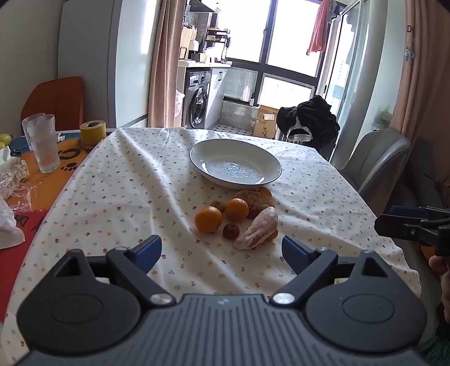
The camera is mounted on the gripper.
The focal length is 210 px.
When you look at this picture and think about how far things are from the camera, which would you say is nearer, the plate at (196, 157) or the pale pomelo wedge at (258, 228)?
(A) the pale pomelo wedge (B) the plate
A
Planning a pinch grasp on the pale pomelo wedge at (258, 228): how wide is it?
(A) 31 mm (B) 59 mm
A
